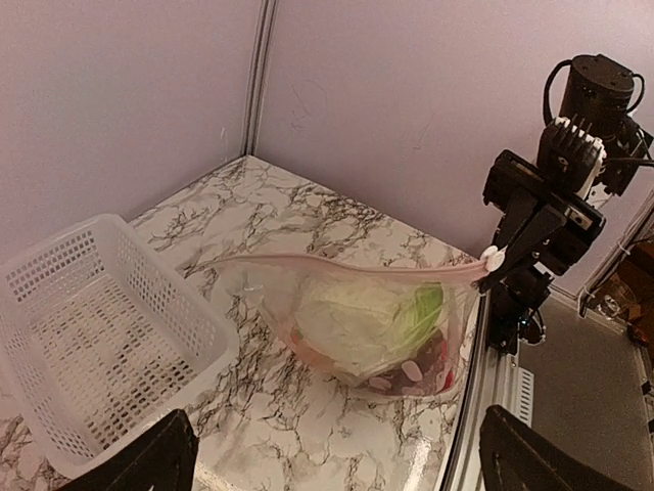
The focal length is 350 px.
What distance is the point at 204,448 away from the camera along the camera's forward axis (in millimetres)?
361

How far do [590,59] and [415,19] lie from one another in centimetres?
53.4

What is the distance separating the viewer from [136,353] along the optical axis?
42.7cm

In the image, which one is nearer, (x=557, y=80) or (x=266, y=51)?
(x=557, y=80)

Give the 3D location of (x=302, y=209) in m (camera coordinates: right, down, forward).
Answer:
(-0.070, -0.099, 0.788)

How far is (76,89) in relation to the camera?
0.40 meters

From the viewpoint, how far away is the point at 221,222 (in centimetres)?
69.1

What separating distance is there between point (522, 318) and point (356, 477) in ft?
1.48

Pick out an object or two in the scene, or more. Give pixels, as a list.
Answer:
- pink zip strip [347,268]

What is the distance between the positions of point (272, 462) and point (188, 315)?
0.22 m

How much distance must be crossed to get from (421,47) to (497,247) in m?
0.61

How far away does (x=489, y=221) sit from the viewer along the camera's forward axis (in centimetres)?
77.7

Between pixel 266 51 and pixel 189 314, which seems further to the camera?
pixel 266 51

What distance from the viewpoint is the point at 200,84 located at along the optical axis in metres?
0.66

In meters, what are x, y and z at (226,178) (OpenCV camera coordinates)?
(-0.267, -0.183, 0.818)

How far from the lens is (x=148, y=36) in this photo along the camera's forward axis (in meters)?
0.47

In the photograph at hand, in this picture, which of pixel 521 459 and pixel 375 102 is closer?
pixel 521 459

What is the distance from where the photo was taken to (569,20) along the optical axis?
1.556 ft
